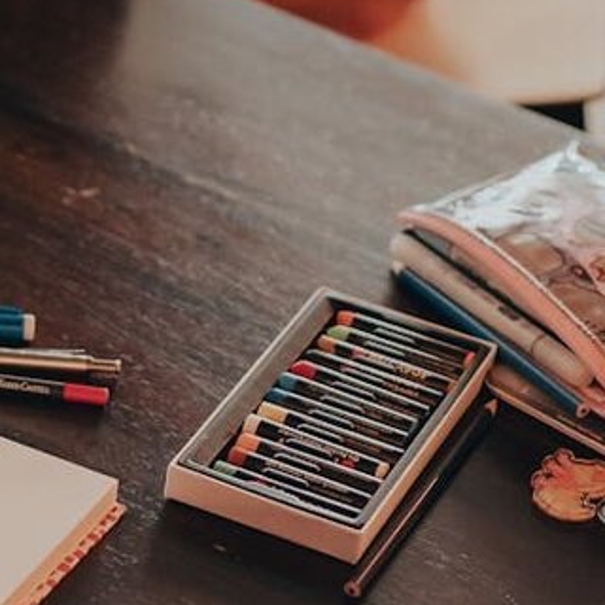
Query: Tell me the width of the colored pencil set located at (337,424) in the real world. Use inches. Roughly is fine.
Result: 4in
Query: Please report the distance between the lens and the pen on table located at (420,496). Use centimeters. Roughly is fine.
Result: 140cm
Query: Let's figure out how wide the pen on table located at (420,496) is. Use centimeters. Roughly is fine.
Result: 1cm
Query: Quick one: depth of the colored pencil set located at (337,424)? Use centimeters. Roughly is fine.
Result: 142cm
